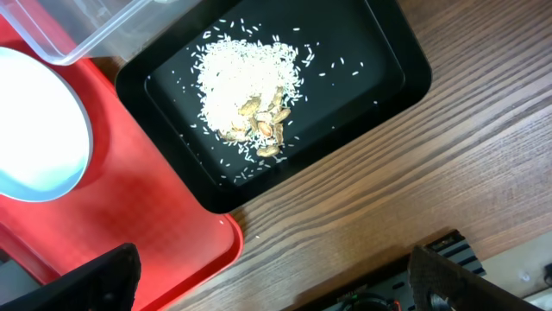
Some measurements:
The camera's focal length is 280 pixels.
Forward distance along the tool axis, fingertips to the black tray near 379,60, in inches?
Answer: About 9.2 inches.
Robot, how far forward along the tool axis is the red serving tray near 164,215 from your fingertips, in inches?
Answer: About 9.0 inches.
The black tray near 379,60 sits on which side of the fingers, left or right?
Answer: Right.
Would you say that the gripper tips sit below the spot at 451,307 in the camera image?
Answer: No.
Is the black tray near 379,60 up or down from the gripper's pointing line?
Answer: Up.
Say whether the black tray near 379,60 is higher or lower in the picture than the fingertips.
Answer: Higher.
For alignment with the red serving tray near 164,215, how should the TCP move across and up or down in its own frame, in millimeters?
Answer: 145 millimeters left, 154 millimeters down.
